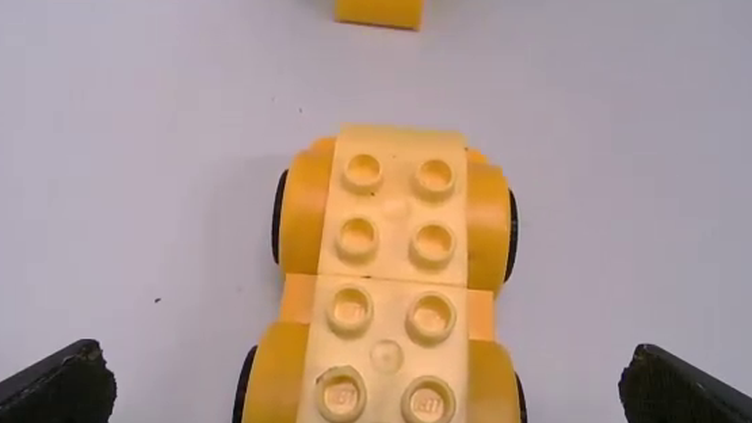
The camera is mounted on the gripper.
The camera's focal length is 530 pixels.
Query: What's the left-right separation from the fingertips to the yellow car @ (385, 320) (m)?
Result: right: 0.004 metres
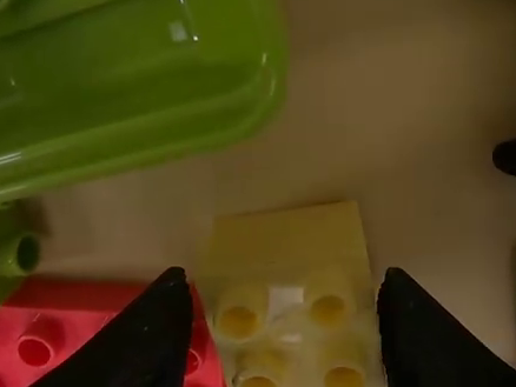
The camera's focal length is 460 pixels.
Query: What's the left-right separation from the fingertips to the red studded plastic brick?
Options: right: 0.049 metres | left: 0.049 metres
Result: left: 0.049 metres
